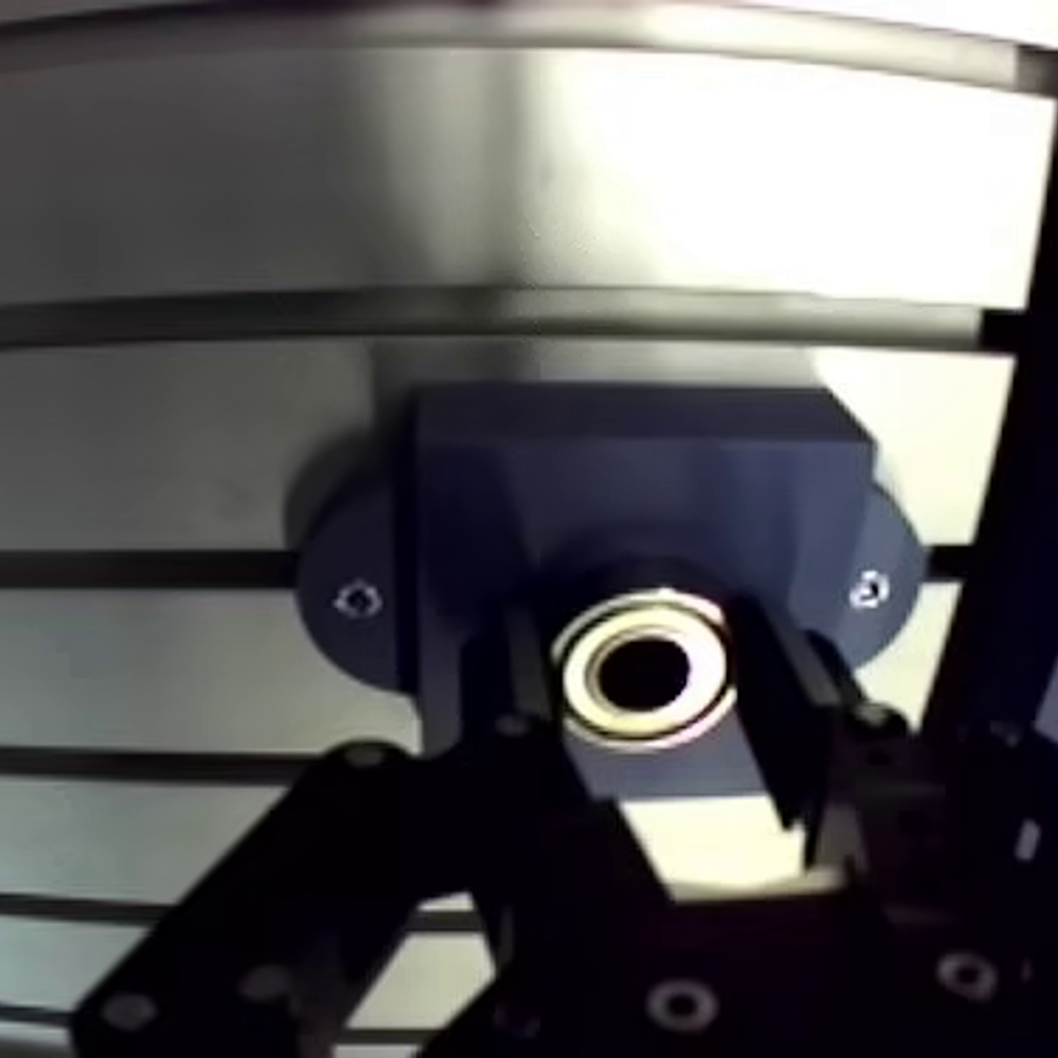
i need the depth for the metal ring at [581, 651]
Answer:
about 173 mm
